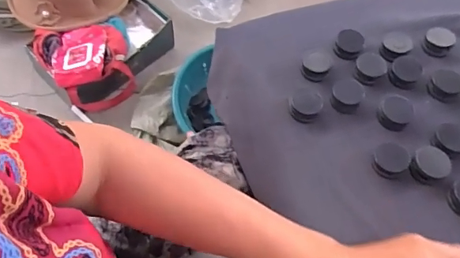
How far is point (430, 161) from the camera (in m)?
0.432
